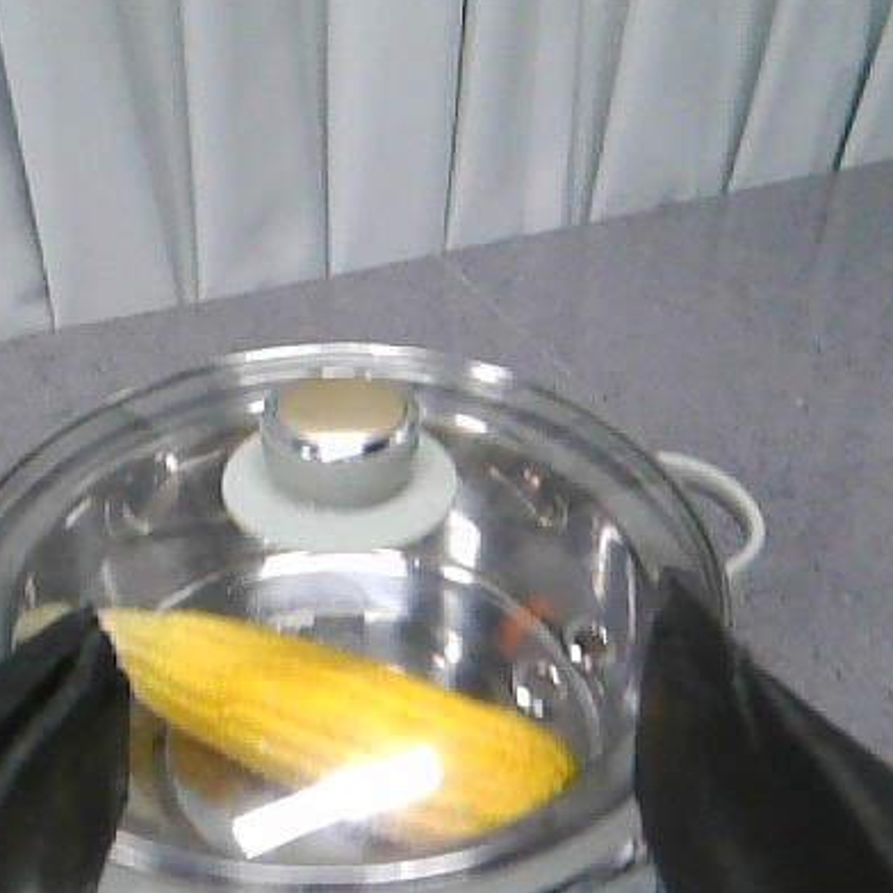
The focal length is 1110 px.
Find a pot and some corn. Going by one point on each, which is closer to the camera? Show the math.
Pot: pixel (411, 509), depth: about 32.2 cm
Corn: pixel (299, 709), depth: about 35.7 cm
Comparison: 32.2 < 35.7
Closer: pot
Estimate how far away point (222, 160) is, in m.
0.701
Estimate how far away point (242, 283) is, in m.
0.765
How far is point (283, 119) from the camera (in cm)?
71.3
